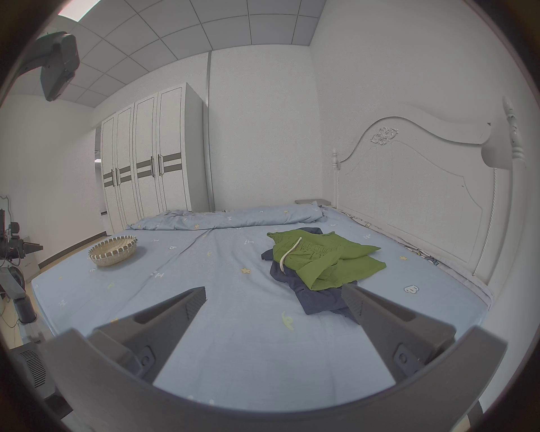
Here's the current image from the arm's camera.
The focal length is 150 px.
The range from the camera to the spot at (x=234, y=87) is 1588 millimetres.
The camera is separated from the spot at (x=237, y=340) by 231 millimetres.
The range from the camera to the spot at (x=238, y=244) is 693 millimetres.
From the viewpoint of this photo, the spot at (x=361, y=283) is 364 millimetres away.
As the crow flies, the spot at (x=234, y=87) to the spot at (x=235, y=214) is 1868 millimetres.
